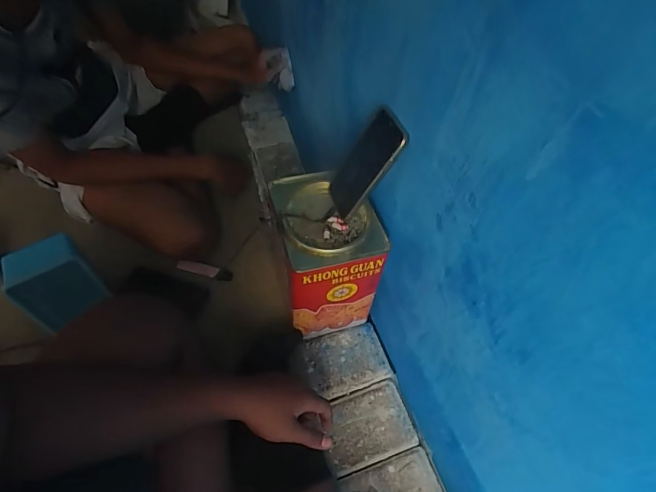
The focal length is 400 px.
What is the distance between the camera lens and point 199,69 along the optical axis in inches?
37.91

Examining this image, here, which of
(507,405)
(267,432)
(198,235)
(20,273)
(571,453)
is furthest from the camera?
(198,235)

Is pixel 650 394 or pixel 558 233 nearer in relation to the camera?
pixel 650 394

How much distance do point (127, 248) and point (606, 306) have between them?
0.760 meters

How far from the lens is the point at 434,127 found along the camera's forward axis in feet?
1.340

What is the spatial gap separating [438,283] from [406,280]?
0.344 ft

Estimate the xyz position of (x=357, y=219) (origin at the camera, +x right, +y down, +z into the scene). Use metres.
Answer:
(0.042, -0.039, 0.576)

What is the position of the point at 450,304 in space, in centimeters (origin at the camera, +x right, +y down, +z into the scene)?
(14.0, 6.7, 45.6)

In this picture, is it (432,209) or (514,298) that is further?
(432,209)

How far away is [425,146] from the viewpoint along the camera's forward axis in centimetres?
43.1

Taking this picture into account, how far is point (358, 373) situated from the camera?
2.204ft

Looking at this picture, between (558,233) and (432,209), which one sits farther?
(432,209)

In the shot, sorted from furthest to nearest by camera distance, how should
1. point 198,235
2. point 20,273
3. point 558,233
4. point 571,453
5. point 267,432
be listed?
point 198,235 > point 20,273 > point 267,432 > point 571,453 > point 558,233

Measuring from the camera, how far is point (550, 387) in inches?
13.03

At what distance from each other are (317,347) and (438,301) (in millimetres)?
289

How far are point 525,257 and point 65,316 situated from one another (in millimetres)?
660

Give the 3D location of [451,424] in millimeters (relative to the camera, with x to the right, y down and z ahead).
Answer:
(163, 235, 525)

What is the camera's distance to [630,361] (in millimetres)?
255

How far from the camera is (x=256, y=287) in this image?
2.680 ft

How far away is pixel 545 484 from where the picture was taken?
370mm

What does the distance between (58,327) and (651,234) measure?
0.751 metres

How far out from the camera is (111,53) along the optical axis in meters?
0.909

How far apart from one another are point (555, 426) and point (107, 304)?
0.628 m
